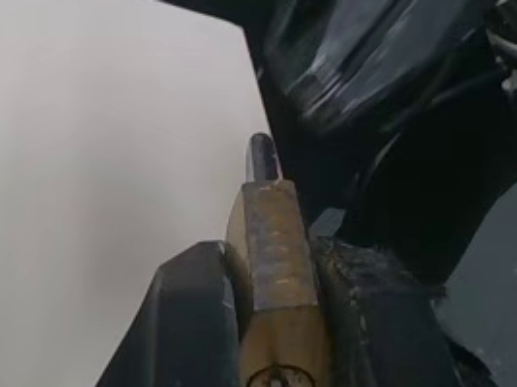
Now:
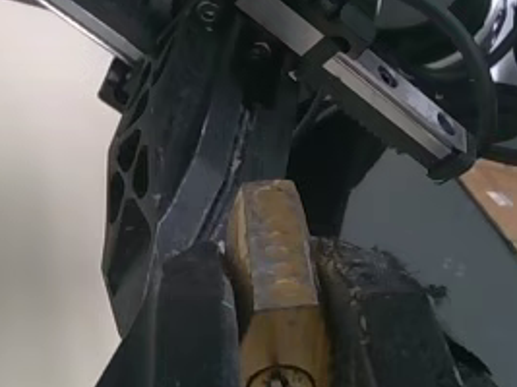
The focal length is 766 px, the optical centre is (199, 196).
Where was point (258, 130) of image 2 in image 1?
moved
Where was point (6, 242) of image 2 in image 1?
[100, 220]
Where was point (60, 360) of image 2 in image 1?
hidden
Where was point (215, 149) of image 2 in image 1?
moved
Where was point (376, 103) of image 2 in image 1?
moved
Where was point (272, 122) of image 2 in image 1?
moved
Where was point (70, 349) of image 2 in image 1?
hidden
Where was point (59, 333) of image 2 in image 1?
hidden
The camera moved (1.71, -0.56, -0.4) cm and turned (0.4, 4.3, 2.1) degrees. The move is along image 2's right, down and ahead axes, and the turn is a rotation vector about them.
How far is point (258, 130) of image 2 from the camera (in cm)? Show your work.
Match in image 1: it moved, so can't triangulate
Depth by eye ≈ 14.1 cm
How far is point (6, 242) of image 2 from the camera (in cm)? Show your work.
Match in image 1: (100, 220)
Lens distortion: small
With the camera's turn undone = (100, 220) rotated by (-0.4, -4.3, -2.1) degrees = (42, 230)
Disparity in x = 42 - 6 = 36 px
Pixels from centre = 42 - 199 = -157 px
Depth = (focal length * move right - pixels from centre * move ahead) / disparity = (766 * 1.71 - (-157) * (-0.4)) / 36 = (1309.86 - 62.8) / 36 = 1247.06 / 36 = 34.6 cm
